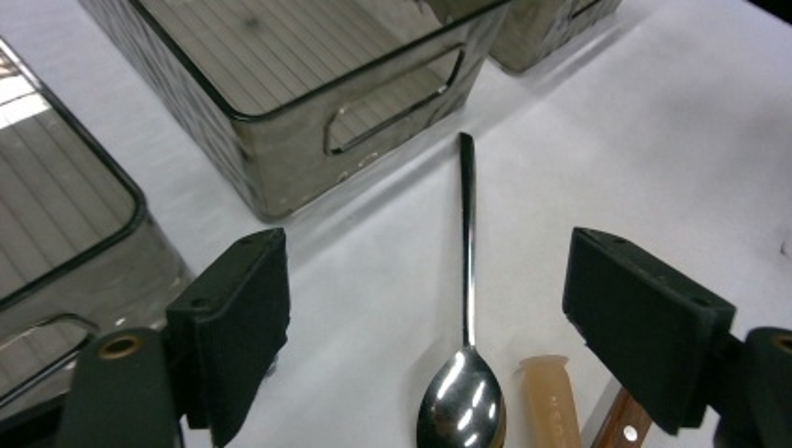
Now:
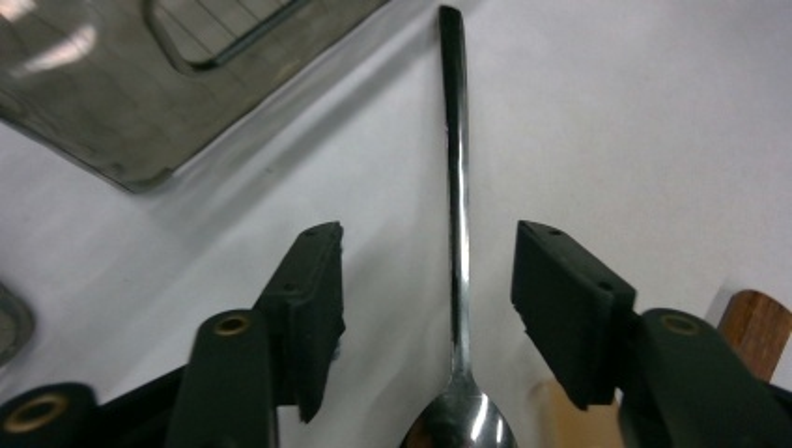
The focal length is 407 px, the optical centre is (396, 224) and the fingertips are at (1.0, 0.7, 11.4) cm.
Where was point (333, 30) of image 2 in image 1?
[396, 140]
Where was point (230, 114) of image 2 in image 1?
[330, 183]
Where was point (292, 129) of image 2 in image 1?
[366, 195]
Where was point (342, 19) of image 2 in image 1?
[402, 134]
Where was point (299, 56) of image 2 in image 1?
[377, 153]
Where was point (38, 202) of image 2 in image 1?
[210, 222]
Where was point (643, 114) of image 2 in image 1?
[588, 208]
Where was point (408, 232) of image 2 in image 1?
[434, 264]
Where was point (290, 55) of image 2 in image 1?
[371, 151]
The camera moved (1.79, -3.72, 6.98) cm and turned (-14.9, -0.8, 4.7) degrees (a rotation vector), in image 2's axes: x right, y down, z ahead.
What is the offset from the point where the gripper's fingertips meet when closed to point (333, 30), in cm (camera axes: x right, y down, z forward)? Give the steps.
Match in image 1: (396, 140)
Lens distortion: small
Corrected for the turn = (396, 140) rotated by (14.9, 0.8, -4.7) degrees = (390, 21)
Parallax in x = 390 - 333 = 57 px
Pixels from centre = 390 - 396 = -6 px
Depth = (focal length * move right - pixels from centre * move ahead) / parallax = (407 * 1.79 - (-6) * 6.98) / 57 = (728.53 - (-41.88)) / 57 = 770.41 / 57 = 13.5 cm
Right of the camera = (x - centre x) * depth / focal length = (333 - 396) * 13.5 / 407 = -2.1 cm
Down from the camera = (y - centre y) * depth / focal length = (30 - 224) * 13.5 / 407 = -6.4 cm
Offset = (right, down, depth) - fingertips = (-2.1, -6.4, 13.5) - (1.0, 0.7, 11.4) = (-3.1, -7.1, 2.1) cm
Between the fingers? no
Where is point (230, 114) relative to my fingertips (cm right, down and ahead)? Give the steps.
Match in image 1: (330, 183)
Lens distortion: small
Corrected for the turn = (330, 183) rotated by (14.9, 0.8, -4.7) degrees = (324, 77)
Parallax in x = 324 - 230 = 94 px
Pixels from centre = 324 - 396 = -72 px
Depth = (focal length * move right - pixels from centre * move ahead) / parallax = (407 * 1.79 - (-72) * 6.98) / 94 = (728.53 - (-502.56)) / 94 = 1231.09 / 94 = 13.1 cm
Right of the camera = (x - centre x) * depth / focal length = (230 - 396) * 13.1 / 407 = -5.3 cm
Down from the camera = (y - centre y) * depth / focal length = (114 - 224) * 13.1 / 407 = -3.5 cm
Offset = (right, down, depth) - fingertips = (-5.3, -3.5, 13.1) - (1.0, 0.7, 11.4) = (-6.3, -4.2, 1.7) cm
Between the fingers? no
